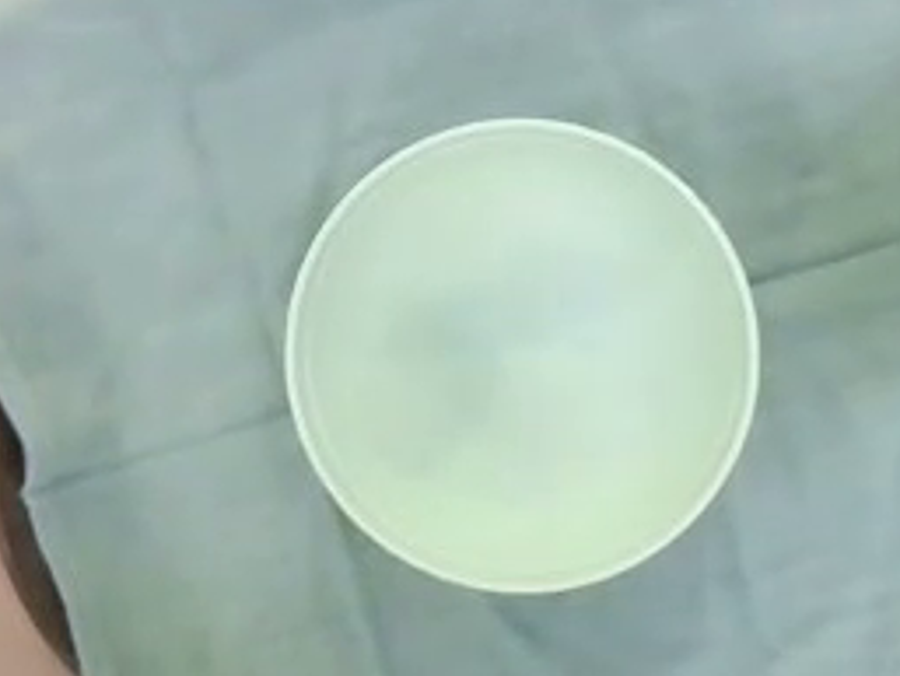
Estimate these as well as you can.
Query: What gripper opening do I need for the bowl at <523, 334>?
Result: 11.5 cm
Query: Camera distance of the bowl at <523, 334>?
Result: 34.6 cm
